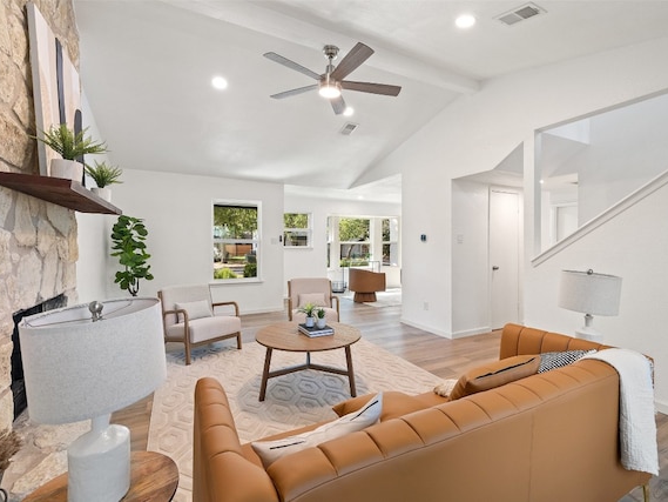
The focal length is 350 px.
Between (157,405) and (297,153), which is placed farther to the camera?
(297,153)

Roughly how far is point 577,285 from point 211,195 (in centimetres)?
570

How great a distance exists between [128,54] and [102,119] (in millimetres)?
1359

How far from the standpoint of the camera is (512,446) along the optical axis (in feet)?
3.96

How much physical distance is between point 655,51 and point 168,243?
6.54 meters

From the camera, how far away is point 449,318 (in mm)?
4878

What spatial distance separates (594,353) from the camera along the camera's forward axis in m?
1.75

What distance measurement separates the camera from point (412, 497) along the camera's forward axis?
1015mm

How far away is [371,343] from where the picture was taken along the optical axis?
4.61m

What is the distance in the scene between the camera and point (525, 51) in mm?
3364

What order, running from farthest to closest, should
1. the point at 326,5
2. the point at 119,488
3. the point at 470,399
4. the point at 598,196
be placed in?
the point at 598,196, the point at 326,5, the point at 470,399, the point at 119,488

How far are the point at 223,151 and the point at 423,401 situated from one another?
4716 millimetres

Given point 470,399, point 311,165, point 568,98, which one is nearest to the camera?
point 470,399

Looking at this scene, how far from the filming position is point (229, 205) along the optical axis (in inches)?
260

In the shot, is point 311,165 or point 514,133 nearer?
point 514,133

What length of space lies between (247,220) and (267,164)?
51.9 inches

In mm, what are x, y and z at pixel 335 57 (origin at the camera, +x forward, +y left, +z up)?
(3209, -14, 1793)

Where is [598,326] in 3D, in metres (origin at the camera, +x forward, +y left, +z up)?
(3.19, -2.47, -0.70)

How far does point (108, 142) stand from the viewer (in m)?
4.91

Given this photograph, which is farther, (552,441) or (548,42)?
(548,42)

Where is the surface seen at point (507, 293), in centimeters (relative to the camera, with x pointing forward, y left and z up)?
(537, -273, -66)

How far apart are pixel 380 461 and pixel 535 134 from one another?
4022 mm

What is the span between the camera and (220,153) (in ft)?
17.9
